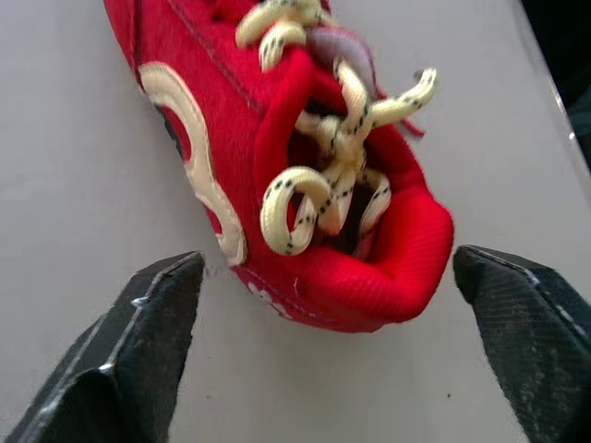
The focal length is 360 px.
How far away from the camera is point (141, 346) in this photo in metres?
0.065

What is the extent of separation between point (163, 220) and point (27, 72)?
6.0cm

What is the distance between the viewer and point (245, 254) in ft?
0.316

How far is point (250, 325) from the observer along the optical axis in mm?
119

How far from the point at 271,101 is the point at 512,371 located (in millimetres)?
79

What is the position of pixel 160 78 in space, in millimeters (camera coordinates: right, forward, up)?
(-39, 102, 41)

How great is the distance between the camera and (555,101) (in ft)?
0.703

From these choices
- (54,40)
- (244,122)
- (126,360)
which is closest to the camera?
(126,360)

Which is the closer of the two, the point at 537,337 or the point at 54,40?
the point at 537,337

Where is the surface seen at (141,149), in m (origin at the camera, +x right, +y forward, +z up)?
(-0.051, 0.117, 0.024)

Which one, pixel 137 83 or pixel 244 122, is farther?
pixel 137 83

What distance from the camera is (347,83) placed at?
3.38 inches

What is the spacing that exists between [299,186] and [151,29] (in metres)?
0.068

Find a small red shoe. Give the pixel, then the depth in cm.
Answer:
(305, 175), 7.8 cm

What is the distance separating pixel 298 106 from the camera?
0.081 m

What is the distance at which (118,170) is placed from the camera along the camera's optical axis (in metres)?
0.114

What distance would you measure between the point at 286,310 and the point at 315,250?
0.027 m

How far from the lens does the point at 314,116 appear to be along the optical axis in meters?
0.088
